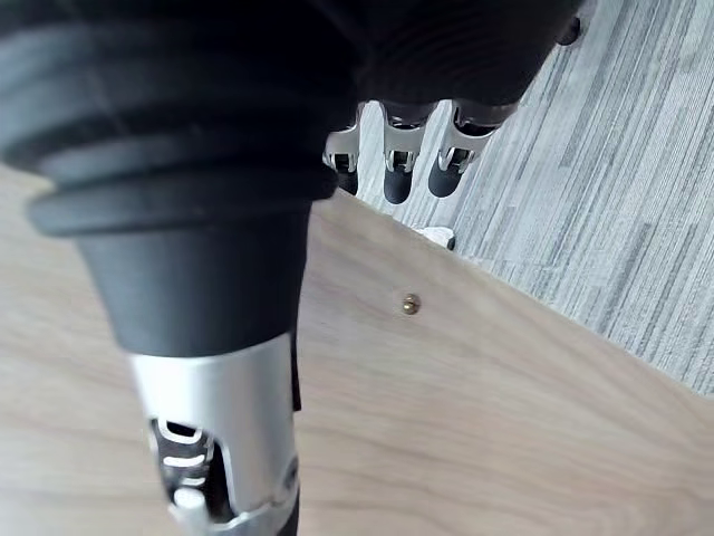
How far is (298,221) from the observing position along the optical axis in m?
0.062

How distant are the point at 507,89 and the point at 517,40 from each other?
0.054 ft

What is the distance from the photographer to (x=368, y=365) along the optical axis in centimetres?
16.7

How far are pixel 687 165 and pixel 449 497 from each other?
83.1cm

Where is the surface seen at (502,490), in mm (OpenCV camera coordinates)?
(98, 130, 210)

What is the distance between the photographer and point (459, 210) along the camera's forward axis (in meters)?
1.113

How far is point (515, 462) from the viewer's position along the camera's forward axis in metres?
0.215

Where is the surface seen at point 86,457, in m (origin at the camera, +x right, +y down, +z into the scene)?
(-0.091, 0.061, 0.117)

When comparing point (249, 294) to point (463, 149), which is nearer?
point (249, 294)

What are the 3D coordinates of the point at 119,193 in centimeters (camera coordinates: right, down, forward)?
(-3.4, -1.3, 5.1)

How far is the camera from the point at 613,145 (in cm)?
76.6

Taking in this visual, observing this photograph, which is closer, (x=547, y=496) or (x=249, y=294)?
(x=249, y=294)

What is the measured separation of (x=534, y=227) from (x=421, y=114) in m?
0.881

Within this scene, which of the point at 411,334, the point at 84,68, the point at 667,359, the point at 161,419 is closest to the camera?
the point at 84,68

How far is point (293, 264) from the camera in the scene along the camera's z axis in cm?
6.6

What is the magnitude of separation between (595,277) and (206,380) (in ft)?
2.831

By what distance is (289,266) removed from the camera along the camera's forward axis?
2.55 inches

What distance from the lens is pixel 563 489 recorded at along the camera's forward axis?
0.776ft

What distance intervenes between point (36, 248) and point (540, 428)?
0.280 meters

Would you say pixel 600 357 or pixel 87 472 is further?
pixel 600 357

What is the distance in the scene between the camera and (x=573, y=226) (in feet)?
2.579

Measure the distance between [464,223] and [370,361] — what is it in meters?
1.004

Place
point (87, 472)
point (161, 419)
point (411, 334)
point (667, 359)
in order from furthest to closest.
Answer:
1. point (667, 359)
2. point (411, 334)
3. point (87, 472)
4. point (161, 419)
